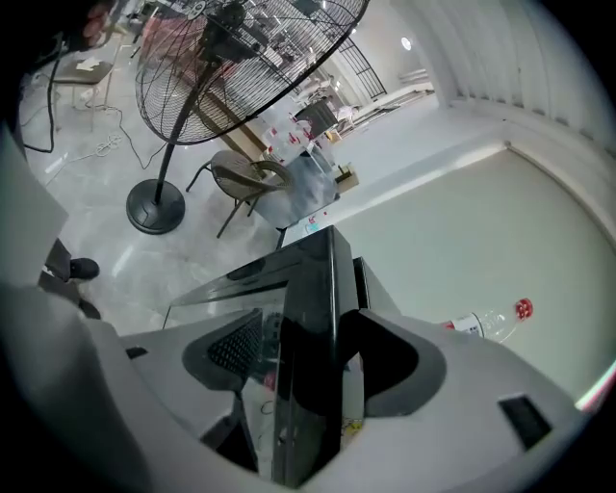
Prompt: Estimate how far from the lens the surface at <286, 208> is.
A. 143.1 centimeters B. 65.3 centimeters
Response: A.

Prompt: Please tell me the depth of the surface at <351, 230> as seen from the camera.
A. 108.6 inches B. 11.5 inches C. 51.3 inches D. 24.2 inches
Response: C.

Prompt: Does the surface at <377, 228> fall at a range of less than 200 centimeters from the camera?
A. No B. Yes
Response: B.

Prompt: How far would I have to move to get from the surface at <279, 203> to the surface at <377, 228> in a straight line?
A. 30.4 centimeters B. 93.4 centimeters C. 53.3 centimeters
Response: B.

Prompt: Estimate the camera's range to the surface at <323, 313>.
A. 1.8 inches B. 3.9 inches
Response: B.

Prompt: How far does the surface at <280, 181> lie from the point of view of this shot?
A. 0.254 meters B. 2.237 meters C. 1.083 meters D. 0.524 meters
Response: C.

